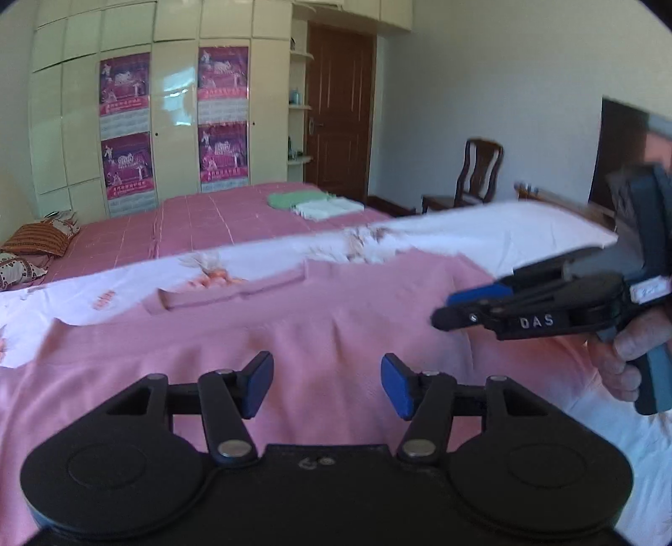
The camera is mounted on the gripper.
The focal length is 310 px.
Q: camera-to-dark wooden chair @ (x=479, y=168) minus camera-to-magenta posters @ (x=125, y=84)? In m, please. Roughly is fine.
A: 0.7 m behind.
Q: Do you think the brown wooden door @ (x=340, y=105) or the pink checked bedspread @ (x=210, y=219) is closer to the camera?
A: the pink checked bedspread
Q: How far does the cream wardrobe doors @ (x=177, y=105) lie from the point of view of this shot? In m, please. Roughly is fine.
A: About 1.8 m from the camera.
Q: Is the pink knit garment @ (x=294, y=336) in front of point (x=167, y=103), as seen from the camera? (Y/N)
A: Y
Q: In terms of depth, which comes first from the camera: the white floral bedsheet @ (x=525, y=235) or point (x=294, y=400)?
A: Point (x=294, y=400) is nearer.
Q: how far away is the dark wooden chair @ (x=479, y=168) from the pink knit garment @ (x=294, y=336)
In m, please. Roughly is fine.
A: I get 2.5 m.
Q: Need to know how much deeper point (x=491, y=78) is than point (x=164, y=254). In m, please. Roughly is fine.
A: That's about 0.8 m.
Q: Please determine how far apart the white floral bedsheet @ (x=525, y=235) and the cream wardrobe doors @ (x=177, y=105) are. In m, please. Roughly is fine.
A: Around 2.3 m.
